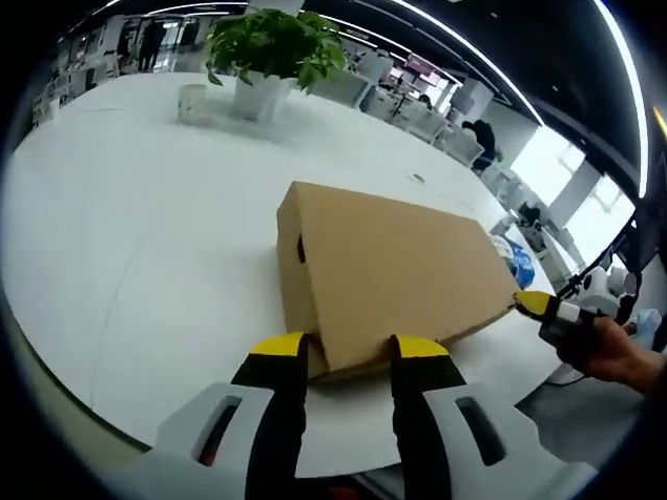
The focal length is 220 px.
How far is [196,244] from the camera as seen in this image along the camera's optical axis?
213mm

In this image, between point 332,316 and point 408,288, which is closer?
point 332,316

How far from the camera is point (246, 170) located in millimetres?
323

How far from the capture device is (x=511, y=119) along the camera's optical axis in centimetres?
394.8

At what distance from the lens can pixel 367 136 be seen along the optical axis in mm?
670

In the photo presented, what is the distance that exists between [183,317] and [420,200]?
502 millimetres

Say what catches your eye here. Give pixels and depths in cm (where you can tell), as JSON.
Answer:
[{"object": "small cup", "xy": [192, 101], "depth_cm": 32.9}, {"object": "brown cardboard shoe box", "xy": [392, 266], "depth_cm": 15.6}, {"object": "white table", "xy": [134, 240]}, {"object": "potted plant", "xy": [267, 51]}]

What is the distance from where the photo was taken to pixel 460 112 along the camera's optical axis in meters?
2.95

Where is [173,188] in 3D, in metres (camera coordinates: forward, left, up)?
(0.244, 0.224, 0.083)

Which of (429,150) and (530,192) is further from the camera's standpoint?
(530,192)

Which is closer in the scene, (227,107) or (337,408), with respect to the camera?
(337,408)

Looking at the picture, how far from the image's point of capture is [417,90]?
8.917 feet

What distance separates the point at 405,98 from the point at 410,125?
28.34 inches

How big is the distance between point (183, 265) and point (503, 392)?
1.514ft

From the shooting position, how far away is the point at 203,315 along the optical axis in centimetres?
17.2

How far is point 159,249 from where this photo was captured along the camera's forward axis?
7.39 inches

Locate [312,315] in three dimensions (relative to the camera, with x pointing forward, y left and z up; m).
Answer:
(0.125, 0.012, -0.038)

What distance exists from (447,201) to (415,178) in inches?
4.57
